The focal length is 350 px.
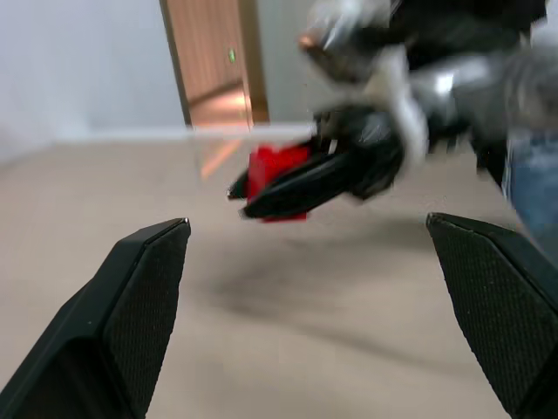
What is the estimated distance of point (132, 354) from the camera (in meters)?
0.06

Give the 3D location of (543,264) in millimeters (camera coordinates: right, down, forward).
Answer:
(51, 11, 66)

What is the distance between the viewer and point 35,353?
0.06m

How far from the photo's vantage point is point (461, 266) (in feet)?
0.28

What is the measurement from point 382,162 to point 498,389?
0.14 metres

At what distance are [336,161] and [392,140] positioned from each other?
0.117 feet

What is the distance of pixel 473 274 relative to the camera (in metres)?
0.08

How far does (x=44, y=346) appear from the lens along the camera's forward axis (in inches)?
2.20

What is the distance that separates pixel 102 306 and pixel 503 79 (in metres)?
0.25

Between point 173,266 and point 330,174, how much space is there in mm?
123

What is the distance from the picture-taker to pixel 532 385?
0.203 ft

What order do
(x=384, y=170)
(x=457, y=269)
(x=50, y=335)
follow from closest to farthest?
(x=50, y=335) < (x=457, y=269) < (x=384, y=170)

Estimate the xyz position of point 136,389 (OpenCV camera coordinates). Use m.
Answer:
(-0.028, 0.035, 0.066)

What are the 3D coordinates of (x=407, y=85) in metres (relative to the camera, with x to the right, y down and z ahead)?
(0.076, -0.074, 0.203)

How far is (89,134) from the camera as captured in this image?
824mm

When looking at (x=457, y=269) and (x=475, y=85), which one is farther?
(x=475, y=85)

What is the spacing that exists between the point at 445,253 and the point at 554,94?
0.20 meters

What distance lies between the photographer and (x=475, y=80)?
0.702 ft

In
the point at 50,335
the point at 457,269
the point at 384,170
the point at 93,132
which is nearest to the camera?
the point at 50,335

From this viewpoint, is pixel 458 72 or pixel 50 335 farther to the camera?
pixel 458 72

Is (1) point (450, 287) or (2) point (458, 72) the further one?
(2) point (458, 72)

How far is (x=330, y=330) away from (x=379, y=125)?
0.427ft

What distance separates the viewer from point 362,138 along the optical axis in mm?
197
